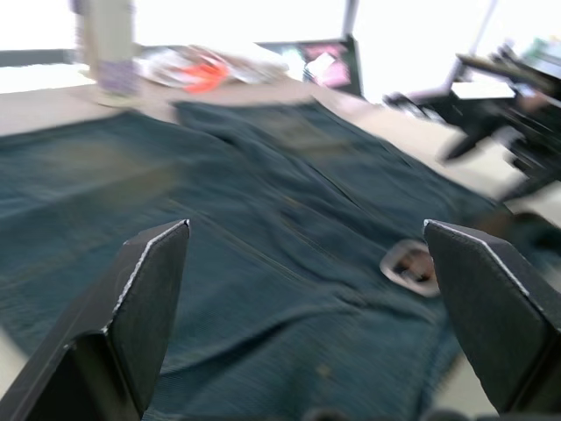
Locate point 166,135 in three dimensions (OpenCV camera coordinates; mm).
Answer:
(-138, -89, 433)

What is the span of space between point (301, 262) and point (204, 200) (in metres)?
0.118

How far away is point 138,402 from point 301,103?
634mm

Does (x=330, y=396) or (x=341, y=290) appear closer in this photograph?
(x=330, y=396)

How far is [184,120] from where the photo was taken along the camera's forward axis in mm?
490

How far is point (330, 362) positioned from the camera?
0.194m

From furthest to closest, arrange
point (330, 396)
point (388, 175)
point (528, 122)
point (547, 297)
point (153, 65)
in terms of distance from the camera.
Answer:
point (153, 65) > point (388, 175) > point (528, 122) > point (330, 396) > point (547, 297)

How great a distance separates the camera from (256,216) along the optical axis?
314 mm

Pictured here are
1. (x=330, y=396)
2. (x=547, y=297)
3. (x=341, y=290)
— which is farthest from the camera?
(x=341, y=290)

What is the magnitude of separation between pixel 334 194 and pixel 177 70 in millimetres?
464

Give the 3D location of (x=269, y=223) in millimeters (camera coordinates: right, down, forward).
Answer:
(-6, 15, 308)

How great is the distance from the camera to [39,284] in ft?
0.738

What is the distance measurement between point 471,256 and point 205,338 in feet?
0.539

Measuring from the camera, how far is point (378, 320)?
216mm

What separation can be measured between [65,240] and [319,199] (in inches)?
8.81

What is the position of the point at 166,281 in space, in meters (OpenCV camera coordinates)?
(-0.026, 0.018, 0.081)

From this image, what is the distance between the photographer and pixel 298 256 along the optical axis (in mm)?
275

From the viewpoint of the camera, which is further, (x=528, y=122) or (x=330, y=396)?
(x=528, y=122)

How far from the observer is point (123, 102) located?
1.677 ft

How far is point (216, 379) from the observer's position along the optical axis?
0.591ft

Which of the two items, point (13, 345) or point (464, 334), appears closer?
point (464, 334)

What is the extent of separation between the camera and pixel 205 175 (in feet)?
1.193
